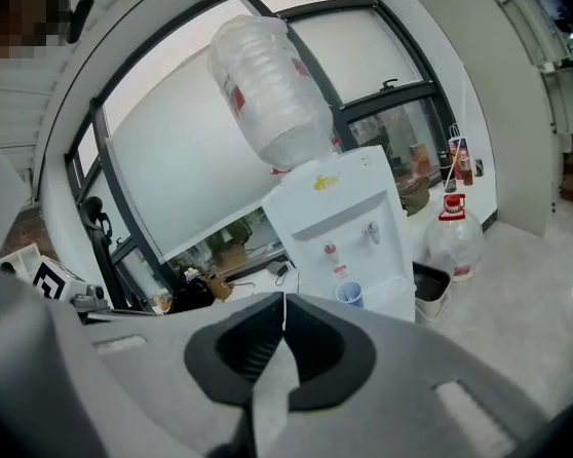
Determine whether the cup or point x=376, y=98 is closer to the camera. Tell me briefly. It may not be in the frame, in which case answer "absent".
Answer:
Looks like the cup.
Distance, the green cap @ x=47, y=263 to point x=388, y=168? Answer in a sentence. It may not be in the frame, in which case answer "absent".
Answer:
absent
